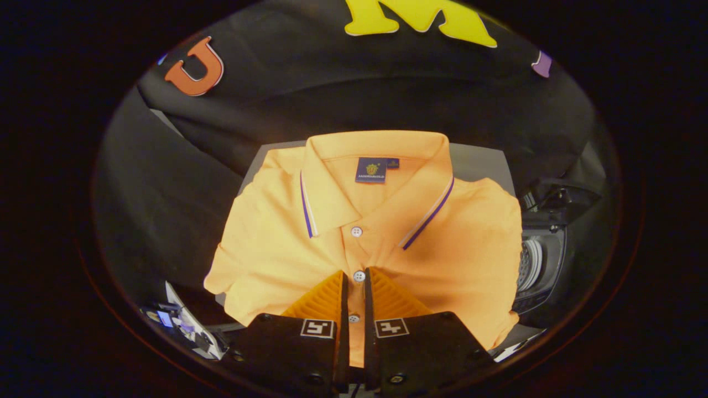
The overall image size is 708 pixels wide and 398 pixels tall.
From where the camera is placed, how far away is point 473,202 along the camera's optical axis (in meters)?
0.133

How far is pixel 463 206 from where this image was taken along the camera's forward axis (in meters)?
0.134

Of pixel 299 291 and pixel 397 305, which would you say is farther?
pixel 299 291

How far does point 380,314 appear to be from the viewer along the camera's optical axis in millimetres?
75

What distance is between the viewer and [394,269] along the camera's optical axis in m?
0.130

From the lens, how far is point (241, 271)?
0.152 meters

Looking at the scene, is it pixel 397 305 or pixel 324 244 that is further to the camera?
pixel 324 244

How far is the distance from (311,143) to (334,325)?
0.177 m

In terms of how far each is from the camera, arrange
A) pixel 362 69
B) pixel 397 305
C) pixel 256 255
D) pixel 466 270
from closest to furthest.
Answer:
pixel 397 305 < pixel 466 270 < pixel 256 255 < pixel 362 69

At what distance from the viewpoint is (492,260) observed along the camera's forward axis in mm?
113

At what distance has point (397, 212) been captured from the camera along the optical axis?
140mm

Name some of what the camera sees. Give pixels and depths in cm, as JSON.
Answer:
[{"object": "folded orange polo shirt", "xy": [442, 243], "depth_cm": 13.0}]

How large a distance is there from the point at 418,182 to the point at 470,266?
9.3 cm

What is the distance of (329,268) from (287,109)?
59.1 cm

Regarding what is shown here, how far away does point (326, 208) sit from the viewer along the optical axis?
0.155 m

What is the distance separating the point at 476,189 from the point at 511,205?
0.046m

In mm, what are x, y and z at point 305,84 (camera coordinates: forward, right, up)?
(387, -154, 385)

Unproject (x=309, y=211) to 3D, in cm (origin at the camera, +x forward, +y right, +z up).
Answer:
(15.9, -4.6, -1.1)
